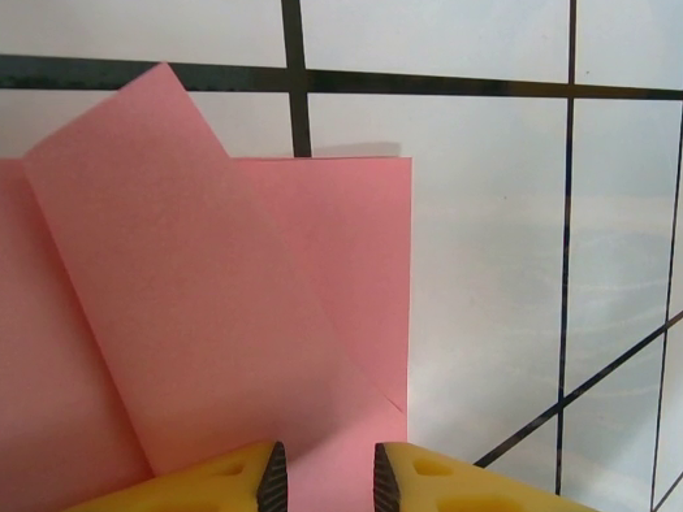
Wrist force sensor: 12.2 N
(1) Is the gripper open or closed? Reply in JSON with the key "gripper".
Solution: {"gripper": "open"}
(2) So is the paper located at (169, 328) further from the camera than 20 cm, would you say?
Solution: no
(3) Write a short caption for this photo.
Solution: Pink paper on a white surface with dark lines, seen from a gripper.
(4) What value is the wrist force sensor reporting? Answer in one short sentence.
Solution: The wrist force sensor reads 12.2 N.
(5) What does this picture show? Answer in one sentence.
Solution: Pink paper with an overlapping flap lies on a white surface with dark grid lines, with two yellow gripper fingers with black tips at the bottom edge.
